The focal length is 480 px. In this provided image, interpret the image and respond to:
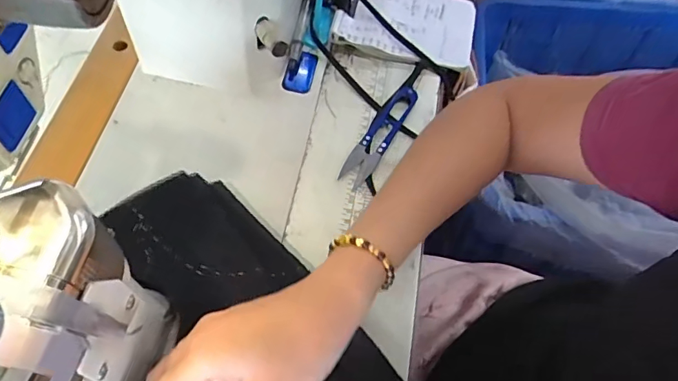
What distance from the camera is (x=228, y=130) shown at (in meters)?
0.449

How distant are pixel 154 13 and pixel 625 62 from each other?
0.865 meters

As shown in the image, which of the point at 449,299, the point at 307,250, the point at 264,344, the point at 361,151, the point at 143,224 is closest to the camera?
the point at 264,344

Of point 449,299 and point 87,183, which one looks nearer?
point 87,183

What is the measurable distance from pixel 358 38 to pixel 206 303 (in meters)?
0.310

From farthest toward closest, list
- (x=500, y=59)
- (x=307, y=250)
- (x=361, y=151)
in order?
(x=500, y=59) > (x=361, y=151) > (x=307, y=250)

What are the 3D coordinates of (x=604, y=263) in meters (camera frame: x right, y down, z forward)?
(0.366, 0.100, 0.662)

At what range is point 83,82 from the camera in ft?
1.563

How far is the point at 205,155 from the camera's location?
427mm

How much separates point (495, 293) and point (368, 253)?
34.5 centimetres

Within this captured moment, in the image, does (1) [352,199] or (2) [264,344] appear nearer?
(2) [264,344]

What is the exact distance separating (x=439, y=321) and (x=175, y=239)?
33.4 centimetres

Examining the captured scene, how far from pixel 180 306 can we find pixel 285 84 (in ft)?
0.798

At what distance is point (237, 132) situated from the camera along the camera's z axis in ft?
1.481

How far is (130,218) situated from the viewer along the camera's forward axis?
35.2 cm

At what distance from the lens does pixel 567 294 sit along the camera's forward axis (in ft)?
1.732

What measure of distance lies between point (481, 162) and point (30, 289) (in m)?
0.289

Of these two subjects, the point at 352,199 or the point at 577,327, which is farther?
the point at 577,327

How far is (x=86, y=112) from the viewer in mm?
471

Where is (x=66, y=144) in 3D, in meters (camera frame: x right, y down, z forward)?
(-0.262, -0.044, 0.462)

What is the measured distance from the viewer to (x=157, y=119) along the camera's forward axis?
1.456ft

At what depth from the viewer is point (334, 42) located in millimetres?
510

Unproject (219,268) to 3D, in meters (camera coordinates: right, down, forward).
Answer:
(-0.086, 0.056, 0.349)
